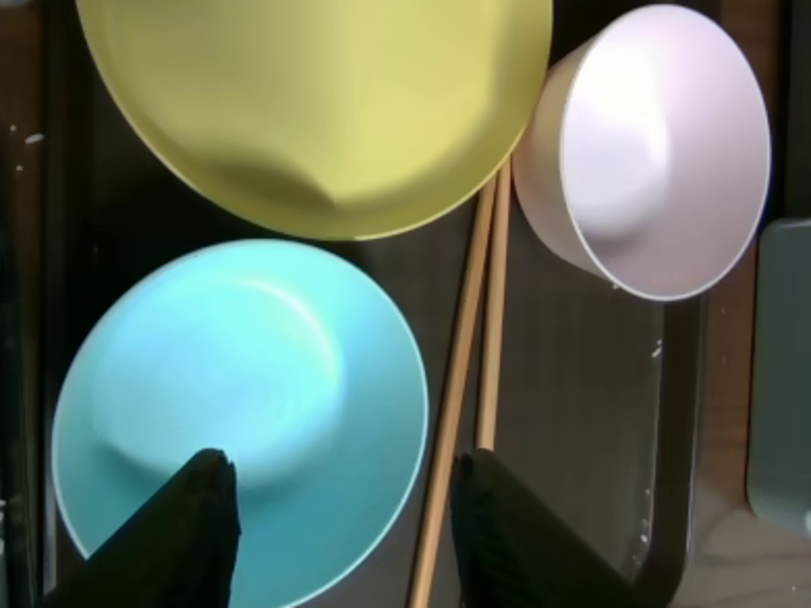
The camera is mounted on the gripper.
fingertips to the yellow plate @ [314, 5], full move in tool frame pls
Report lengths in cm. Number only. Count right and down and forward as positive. (-0.9, -4.2, 20.0)
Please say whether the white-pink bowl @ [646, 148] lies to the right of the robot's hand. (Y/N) Y
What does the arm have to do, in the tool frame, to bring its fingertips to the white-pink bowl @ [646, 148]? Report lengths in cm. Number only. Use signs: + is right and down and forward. (14.6, 2.7, 23.7)
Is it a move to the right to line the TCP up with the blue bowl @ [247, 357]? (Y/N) N
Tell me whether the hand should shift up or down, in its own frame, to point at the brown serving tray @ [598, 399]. down
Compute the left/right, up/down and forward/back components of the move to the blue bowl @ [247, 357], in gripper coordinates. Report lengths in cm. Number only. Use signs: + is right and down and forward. (-3.3, 7.5, 13.5)
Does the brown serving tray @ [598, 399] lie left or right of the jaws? right
